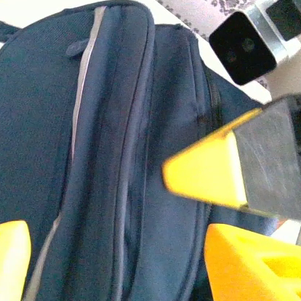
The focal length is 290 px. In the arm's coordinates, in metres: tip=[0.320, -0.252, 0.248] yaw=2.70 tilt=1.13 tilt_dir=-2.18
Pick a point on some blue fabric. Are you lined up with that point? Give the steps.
Blue fabric: at (105, 174)
Going straight down, the gripper lands at: (78, 270)
Offset right in the image ≈ 0.004 m
Offset up in the image ≈ 0.040 m
Image right, in the arm's axes = (cos(yaw), sin(yaw)) = (cos(2.70), sin(2.70)) = (-0.904, 0.427)
Image up, in the arm's axes = (-sin(yaw), cos(yaw)) = (-0.427, -0.904)
Move = offset right * image right + offset up * image up = 0.004 * (-0.904, 0.427) + 0.040 * (-0.427, -0.904) = (-0.021, -0.034) m
Goal = tip + move = (0.320, -0.252) + (-0.021, -0.034) = (0.299, -0.286) m
Distance to move = sqrt((-0.021)^2 + (-0.034)^2) = 0.040 m
Lined up (within 0.02 m)? 0.040 >= 0.02, so no
